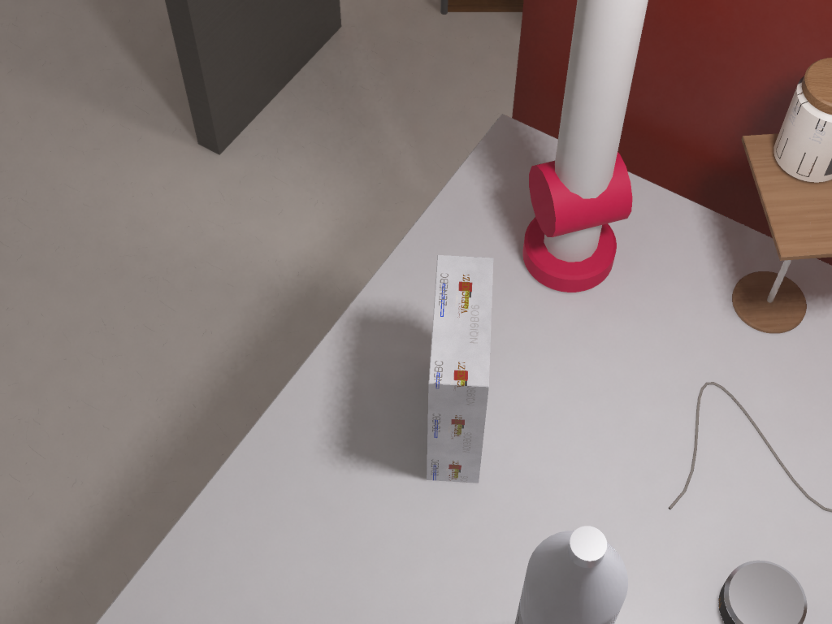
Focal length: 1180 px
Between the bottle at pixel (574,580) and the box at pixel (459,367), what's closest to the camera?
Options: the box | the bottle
the bottle
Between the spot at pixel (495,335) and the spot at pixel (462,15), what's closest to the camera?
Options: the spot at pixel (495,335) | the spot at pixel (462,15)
the spot at pixel (495,335)
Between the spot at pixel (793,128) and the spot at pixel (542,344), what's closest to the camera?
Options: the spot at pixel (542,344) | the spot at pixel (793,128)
the spot at pixel (793,128)
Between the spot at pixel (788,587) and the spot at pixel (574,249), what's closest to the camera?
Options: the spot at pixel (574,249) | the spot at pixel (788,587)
the spot at pixel (788,587)
